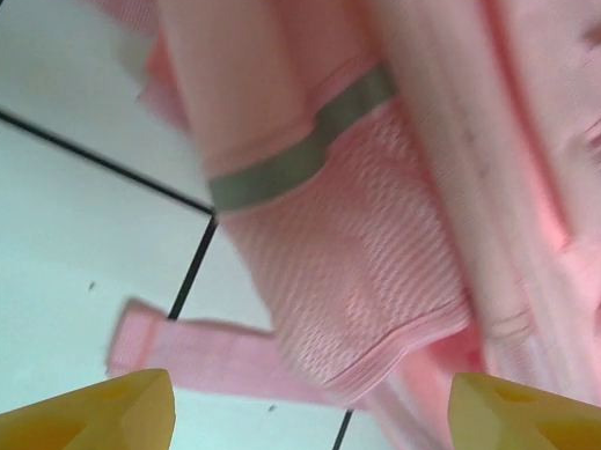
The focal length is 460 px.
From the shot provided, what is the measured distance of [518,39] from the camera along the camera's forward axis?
0.103m

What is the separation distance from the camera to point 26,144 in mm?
159

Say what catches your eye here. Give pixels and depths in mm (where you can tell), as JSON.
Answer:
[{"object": "flat strap", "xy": [203, 358], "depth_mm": 189}, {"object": "waffle-weave pocket", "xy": [365, 259]}, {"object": "grey band", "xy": [295, 155]}]

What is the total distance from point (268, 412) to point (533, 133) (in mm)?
158

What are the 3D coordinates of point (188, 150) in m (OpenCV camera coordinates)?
(-0.045, -0.030, 0.185)

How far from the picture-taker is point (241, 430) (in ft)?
0.649

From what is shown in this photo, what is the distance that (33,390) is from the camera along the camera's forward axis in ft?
0.531

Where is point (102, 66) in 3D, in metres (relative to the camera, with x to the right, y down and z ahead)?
(-0.073, -0.059, 0.169)

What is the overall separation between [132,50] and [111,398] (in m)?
0.140

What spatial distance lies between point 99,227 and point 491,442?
0.147m

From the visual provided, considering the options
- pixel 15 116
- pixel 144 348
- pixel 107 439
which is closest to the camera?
pixel 107 439

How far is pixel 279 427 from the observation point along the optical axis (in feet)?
0.677

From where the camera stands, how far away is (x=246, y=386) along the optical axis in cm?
19.8

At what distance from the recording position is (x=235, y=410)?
0.645 ft

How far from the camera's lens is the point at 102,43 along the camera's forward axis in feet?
0.555

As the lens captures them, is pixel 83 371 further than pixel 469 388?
Yes

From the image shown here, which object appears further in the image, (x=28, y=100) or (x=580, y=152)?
(x=28, y=100)
